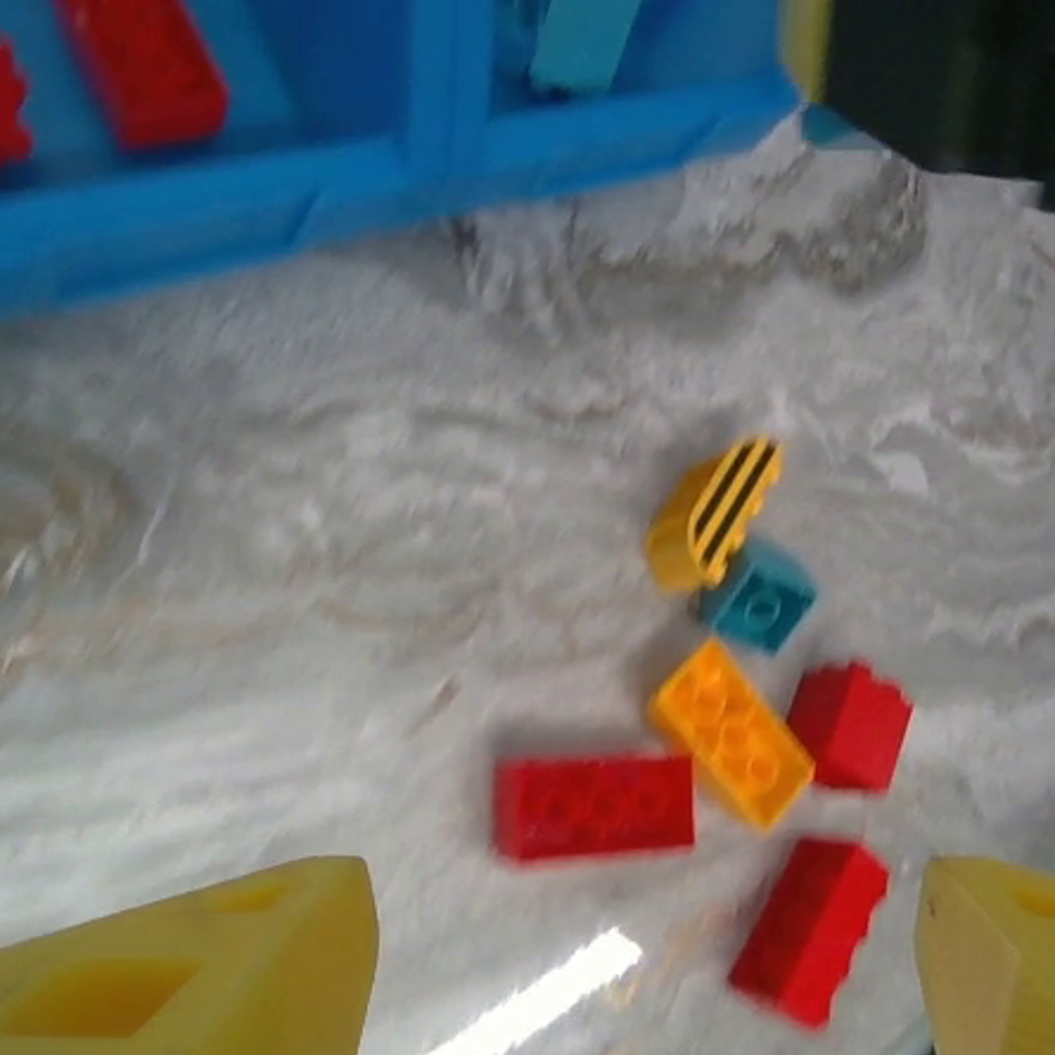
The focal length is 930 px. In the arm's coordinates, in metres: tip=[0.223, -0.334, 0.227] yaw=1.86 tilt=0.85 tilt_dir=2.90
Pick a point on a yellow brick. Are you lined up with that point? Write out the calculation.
Yellow brick: pixel (707, 710)
Going straight down, the gripper lands at: (293, 840)
Gap right in the picture: about 0.132 m
Gap up in the picture: about 0.042 m
Picture right, in the arm's axes = (cos(yaw), sin(yaw)) = (cos(1.86), sin(1.86)) = (-0.285, 0.958)
Picture up, in the arm's axes = (-sin(yaw), cos(yaw)) = (-0.958, -0.285)
Move = gap right * picture right + gap up * picture up = 0.132 * (-0.285, 0.958) + 0.042 * (-0.958, -0.285) = (-0.078, 0.114) m
Target = tip + move = (0.223, -0.334) + (-0.078, 0.114) = (0.145, -0.220) m
Distance to move = sqrt((-0.078)^2 + 0.114^2) = 0.138 m
Lined up (within 0.02 m)? 0.138 >= 0.02, so no
